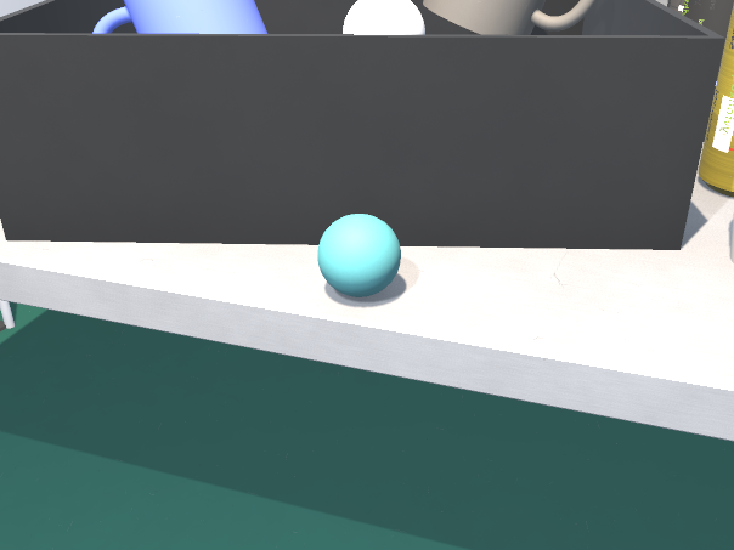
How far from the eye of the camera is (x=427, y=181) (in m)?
0.43

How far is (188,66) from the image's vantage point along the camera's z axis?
1.326 ft

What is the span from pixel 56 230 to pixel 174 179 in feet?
0.27

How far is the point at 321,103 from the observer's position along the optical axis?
0.41m

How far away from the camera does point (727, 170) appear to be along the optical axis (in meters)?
0.50

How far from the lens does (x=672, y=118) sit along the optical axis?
0.41m

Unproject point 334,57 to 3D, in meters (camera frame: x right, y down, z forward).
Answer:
(-0.017, -0.114, 0.398)

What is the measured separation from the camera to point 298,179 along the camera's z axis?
431mm

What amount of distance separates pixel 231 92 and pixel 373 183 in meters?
0.09

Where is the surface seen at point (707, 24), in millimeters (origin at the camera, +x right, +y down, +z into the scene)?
(259, -190, 577)

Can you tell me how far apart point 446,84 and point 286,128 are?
0.296ft

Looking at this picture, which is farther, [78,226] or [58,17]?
[58,17]

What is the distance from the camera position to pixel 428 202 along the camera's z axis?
0.43 metres

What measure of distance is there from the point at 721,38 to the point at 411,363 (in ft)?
0.75

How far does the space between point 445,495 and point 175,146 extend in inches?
36.50

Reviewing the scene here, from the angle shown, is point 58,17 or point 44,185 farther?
point 58,17

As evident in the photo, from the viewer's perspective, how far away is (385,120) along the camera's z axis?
41.3 centimetres

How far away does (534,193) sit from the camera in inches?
16.90

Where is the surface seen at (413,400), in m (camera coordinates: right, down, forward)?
(0.088, 0.237, 1.435)

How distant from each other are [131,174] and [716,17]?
442mm
